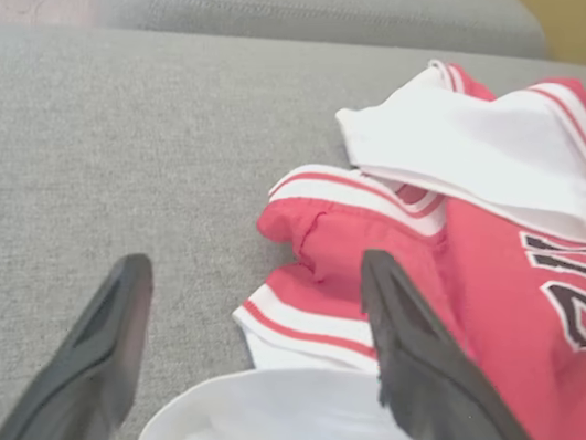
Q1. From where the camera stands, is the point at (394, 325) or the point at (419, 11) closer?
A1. The point at (394, 325)

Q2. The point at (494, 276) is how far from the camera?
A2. 199 millimetres

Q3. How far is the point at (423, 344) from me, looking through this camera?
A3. 82 millimetres

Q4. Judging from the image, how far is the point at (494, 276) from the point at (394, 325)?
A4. 126 millimetres

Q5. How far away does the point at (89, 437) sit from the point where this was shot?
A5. 71 millimetres

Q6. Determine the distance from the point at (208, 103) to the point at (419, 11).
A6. 445 millimetres

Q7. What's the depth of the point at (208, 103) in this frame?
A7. 295 millimetres

